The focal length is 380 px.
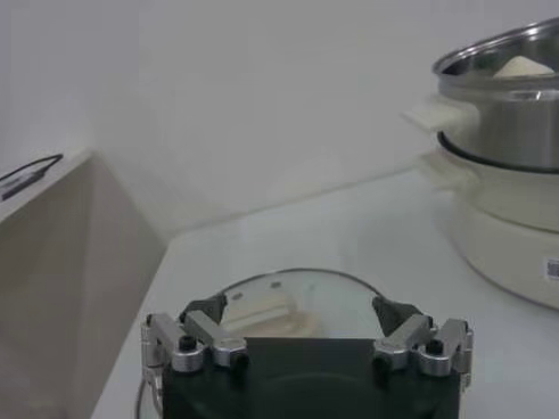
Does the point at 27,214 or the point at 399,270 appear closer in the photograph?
the point at 399,270

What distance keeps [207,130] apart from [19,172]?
30.4 cm

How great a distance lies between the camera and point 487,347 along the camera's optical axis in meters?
0.335

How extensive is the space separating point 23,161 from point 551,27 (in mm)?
831

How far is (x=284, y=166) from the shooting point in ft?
2.270

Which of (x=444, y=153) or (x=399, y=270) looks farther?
(x=399, y=270)

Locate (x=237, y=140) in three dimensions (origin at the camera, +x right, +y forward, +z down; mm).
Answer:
(-75, 671, -123)

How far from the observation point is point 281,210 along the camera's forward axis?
2.292 ft

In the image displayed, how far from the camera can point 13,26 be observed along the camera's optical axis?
590 millimetres

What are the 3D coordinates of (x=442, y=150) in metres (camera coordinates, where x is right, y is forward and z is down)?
(0.170, 0.387, -0.061)

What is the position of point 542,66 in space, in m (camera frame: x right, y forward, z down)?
(0.294, 0.410, -0.160)

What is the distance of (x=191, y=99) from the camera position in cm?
64.0

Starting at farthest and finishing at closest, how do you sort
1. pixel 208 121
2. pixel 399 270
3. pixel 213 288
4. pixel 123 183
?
pixel 123 183, pixel 208 121, pixel 213 288, pixel 399 270

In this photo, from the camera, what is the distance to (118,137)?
66.6 centimetres

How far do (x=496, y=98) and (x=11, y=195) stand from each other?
54.6cm

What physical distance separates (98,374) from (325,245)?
27.84 inches

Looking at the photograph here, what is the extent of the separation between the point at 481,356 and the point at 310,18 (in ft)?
1.706

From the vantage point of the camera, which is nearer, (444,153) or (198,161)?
(444,153)

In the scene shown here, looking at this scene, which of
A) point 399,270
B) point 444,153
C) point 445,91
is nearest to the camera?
point 445,91

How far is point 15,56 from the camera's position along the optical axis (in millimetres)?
608

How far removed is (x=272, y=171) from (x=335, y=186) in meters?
0.122

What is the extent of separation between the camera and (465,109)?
12.50 inches

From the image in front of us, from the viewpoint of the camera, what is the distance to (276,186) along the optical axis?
2.324 feet
